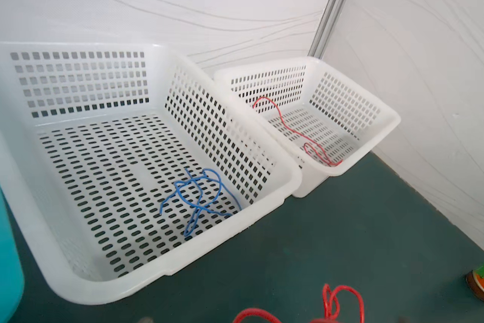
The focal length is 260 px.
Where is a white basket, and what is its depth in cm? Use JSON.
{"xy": [89, 168], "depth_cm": 34.1}
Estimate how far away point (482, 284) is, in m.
0.421
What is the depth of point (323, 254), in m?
0.386
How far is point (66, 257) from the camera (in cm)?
18.1
